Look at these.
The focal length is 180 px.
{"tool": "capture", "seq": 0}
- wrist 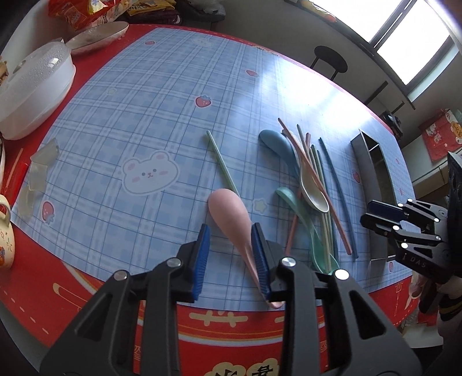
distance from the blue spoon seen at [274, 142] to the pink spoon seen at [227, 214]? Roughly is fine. About 0.13 m apart.
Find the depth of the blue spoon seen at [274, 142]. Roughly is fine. Roughly 0.24 m.
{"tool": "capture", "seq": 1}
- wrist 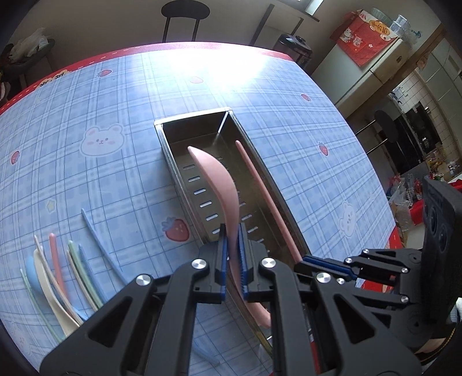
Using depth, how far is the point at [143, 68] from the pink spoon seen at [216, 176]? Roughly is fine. Just about 0.30 m.
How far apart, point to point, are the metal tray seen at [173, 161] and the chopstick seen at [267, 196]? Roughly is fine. Roughly 0.10 m in a straight line.
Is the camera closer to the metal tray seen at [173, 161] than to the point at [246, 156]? Yes
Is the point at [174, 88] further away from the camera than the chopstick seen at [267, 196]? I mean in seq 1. Yes
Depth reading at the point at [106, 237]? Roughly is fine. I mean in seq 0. I'd say 0.15 m.
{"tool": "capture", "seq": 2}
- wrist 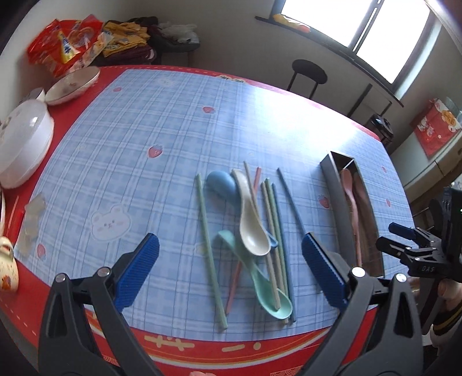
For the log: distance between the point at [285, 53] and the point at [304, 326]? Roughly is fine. roughly 1.37 m
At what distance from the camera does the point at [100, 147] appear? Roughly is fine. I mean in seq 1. Roughly 0.18 m.
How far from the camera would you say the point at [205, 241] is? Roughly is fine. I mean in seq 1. Depth: 0.15 m.
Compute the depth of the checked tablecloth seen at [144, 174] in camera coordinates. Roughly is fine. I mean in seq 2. Somewhere near 0.26 m.
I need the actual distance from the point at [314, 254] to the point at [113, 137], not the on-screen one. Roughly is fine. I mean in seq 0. Best guess: 0.30 m.
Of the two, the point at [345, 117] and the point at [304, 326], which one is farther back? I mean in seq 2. The point at [345, 117] is further.
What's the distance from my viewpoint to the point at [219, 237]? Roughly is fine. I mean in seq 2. It's about 0.24 m away.
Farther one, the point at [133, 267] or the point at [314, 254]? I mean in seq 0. That would be the point at [314, 254].
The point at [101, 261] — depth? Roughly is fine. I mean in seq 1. The camera is 0.14 m from the point at [101, 261].
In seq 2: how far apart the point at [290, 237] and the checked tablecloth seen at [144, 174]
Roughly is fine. Roughly 0.25 m in a straight line.
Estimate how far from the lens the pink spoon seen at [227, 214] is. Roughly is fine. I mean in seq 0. I'd estimate 0.18 m.
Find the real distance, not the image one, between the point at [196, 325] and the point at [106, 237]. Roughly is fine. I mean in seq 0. Looks like 0.13 m.
